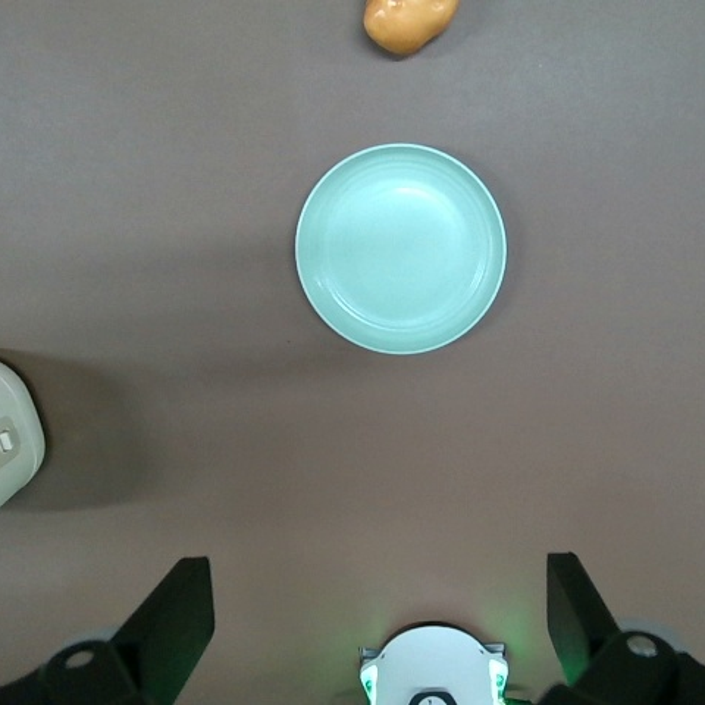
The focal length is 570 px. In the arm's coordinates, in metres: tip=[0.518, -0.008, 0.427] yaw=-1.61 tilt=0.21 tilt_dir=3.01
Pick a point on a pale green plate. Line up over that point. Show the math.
Pale green plate: at (401, 247)
Spot straight below the gripper: (419, 265)
Offset right in the image ≈ -0.017 m
Offset up in the image ≈ 0.017 m
Image right, in the arm's axes = (cos(yaw), sin(yaw)) = (cos(-1.61), sin(-1.61)) = (-0.039, -0.999)
Image up, in the arm's axes = (-sin(yaw), cos(yaw)) = (0.999, -0.039)
Move = offset right × image right + offset up × image up = -0.017 × (-0.039, -0.999) + 0.017 × (0.999, -0.039) = (0.018, 0.016) m
New position = tip + move = (0.518, -0.008) + (0.018, 0.016) = (0.536, 0.008) m
Length of the move = √(0.018² + 0.016²) = 0.024 m
Lined up already (within 0.02 m)? 0.024 ≥ 0.02, so no
